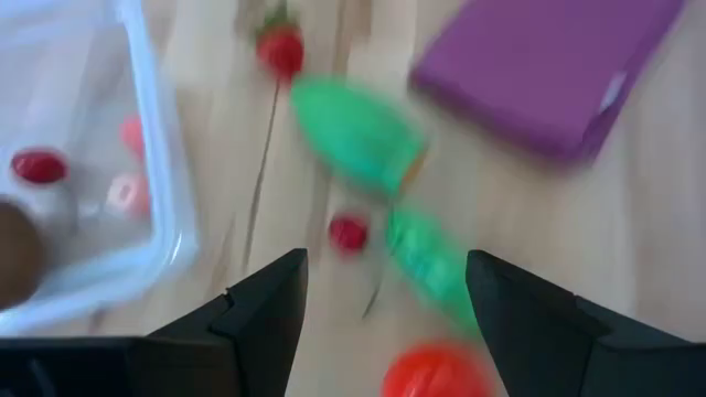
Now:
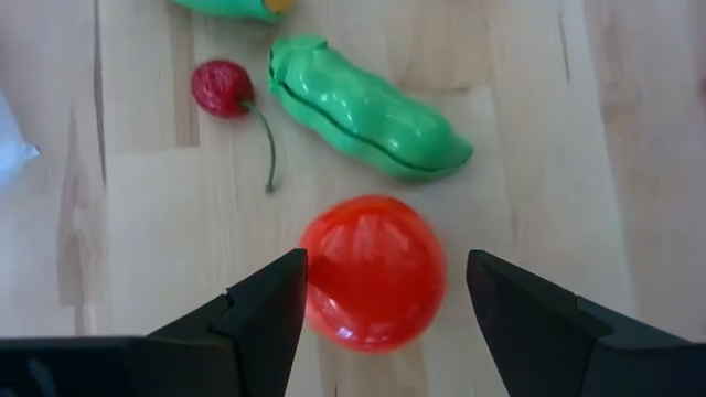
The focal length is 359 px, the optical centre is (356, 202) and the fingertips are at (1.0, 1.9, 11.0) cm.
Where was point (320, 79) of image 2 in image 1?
[420, 260]
